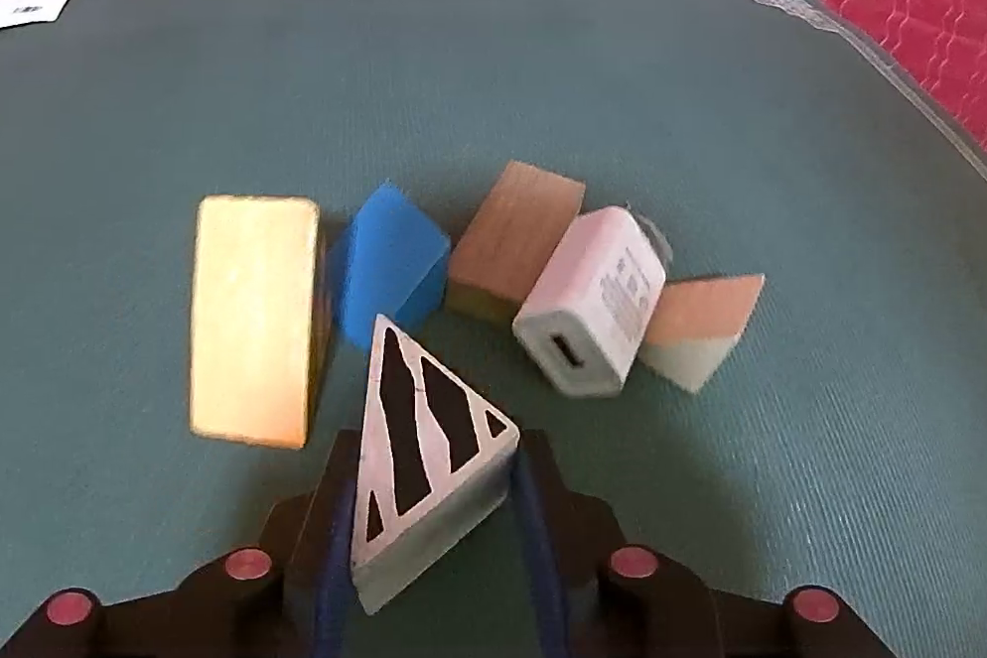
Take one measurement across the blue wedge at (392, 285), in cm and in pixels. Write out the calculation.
Physical size ≈ 3.3 cm
Endpoints: (339, 234), (426, 317)
Size in the image = √((426 - 339)² + (317 - 234)²) = 120 px
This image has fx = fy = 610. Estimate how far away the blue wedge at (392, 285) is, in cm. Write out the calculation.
Distance = focal length · physical size / size in the image = 610 · 3.3 / 120 = 16.8 cm
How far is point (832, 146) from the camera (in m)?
0.268
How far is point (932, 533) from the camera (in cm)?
13.0
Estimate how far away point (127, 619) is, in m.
0.069
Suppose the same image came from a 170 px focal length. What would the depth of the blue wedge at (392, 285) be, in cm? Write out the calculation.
Distance = focal length · physical size / size in the image = 170 · 3.3 / 120 = 4.7 cm
